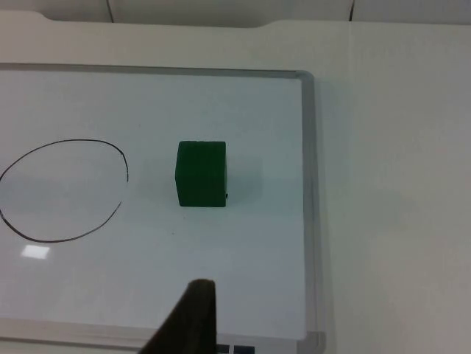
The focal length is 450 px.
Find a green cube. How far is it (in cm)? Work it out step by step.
Position in the image: (200, 175)
Edge pixels: (200, 141), (200, 206)
Size in the image = 206 − 141 = 65 px
True size ≈ 6.8 cm
Depth = focal length × true size / size in the image = 450 × 6.8 / 65 = 47.1 cm
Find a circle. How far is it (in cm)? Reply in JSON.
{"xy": [67, 141], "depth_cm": 54.2}
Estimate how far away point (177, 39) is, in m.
0.685
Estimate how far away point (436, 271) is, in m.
0.422
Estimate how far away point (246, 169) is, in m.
0.505
